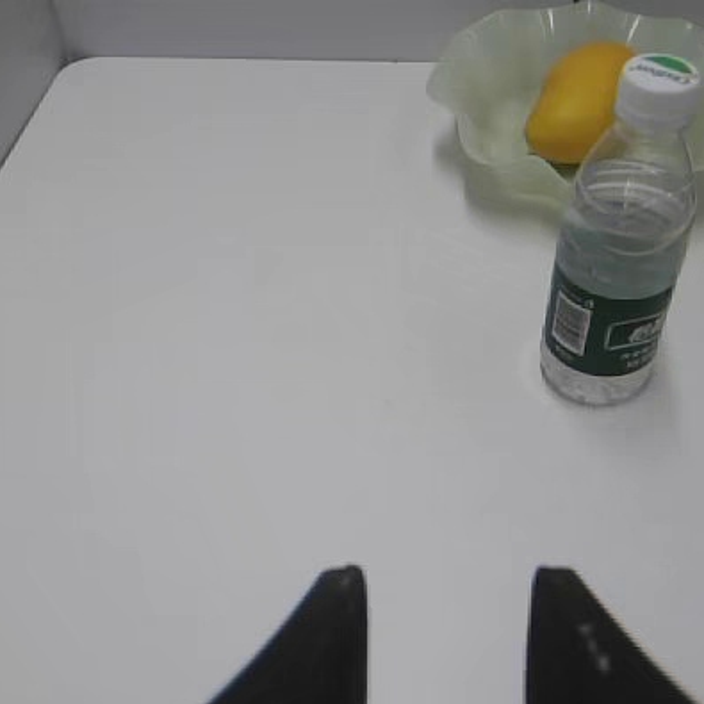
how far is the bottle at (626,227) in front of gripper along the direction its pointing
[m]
0.277
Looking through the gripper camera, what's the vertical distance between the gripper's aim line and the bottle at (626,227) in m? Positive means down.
-0.009
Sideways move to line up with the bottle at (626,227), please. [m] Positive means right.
+0.081
